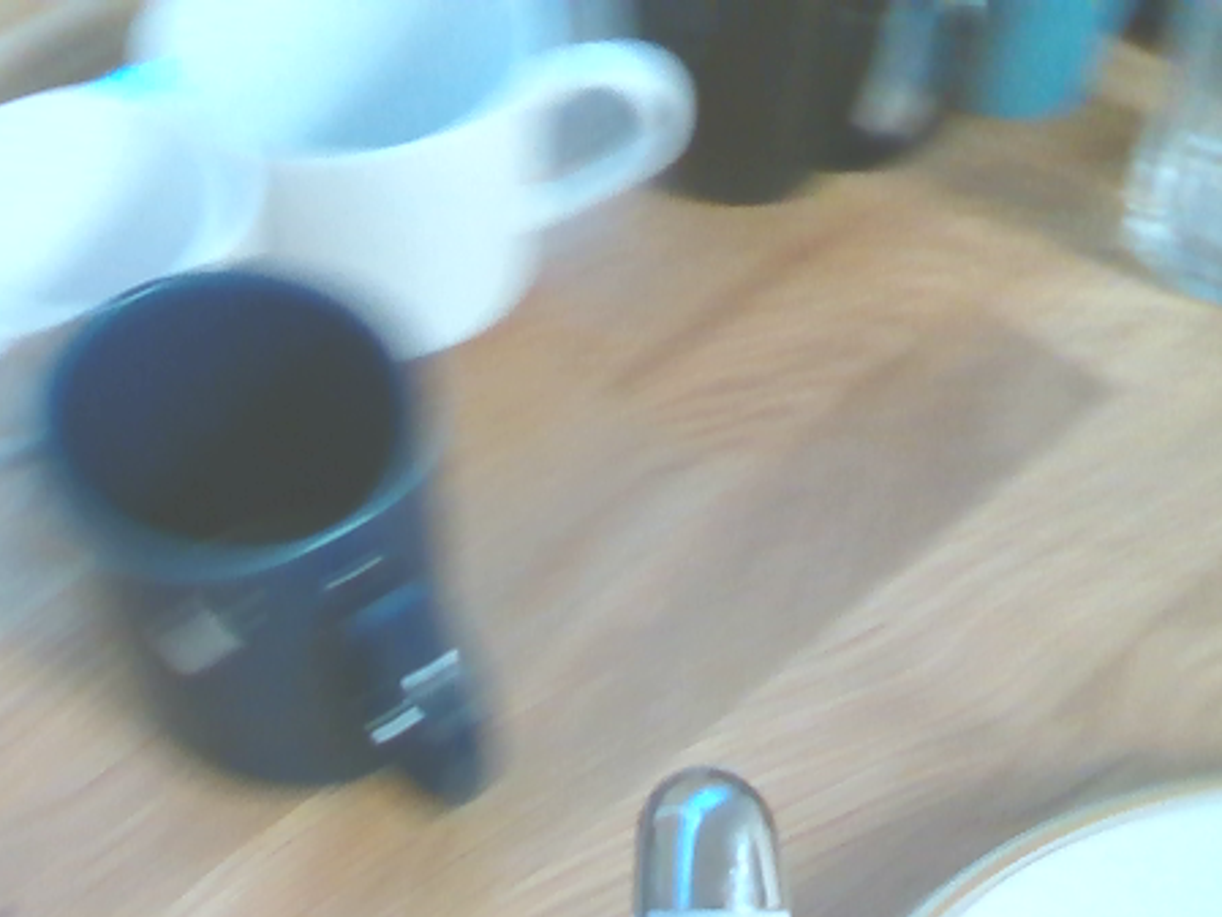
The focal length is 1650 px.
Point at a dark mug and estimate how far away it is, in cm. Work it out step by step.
Pixel: (240, 450)
Edge pixels: (210, 273), (301, 782)
Apparent size = √((301 − 210)² + (782 − 273)²) = 517 px
True size ≈ 12.6 cm
Distance from the camera = focal length × true size ÷ apparent size = 1650 × 12.6 ÷ 517 = 40.2 cm
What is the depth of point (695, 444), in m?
0.474
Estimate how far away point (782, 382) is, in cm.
48.6
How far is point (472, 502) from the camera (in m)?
0.470
